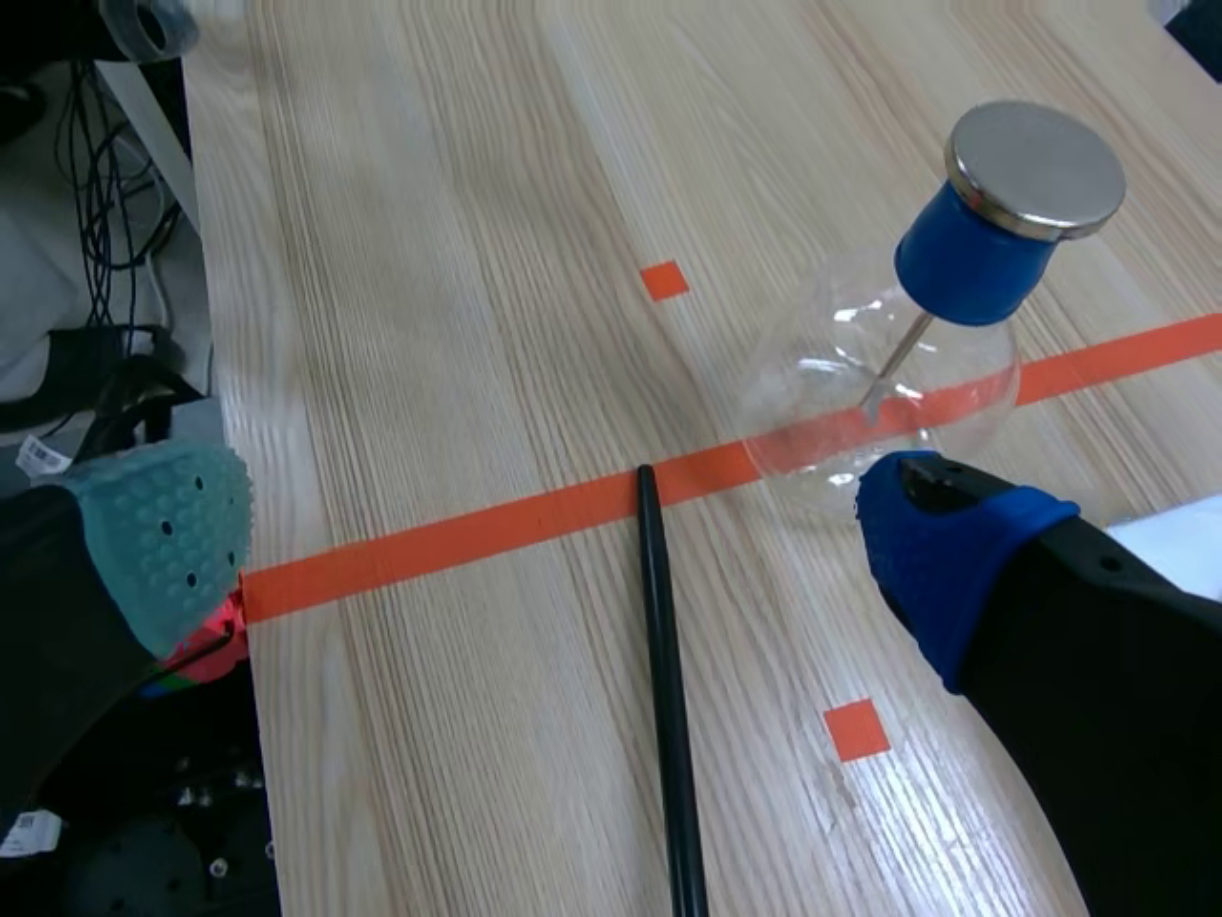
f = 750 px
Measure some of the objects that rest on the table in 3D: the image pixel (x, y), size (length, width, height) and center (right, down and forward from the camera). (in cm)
- glass jar: [911, 344], [8.6, 6.6, 15.3], [9.7, -3.6, 25.7] cm

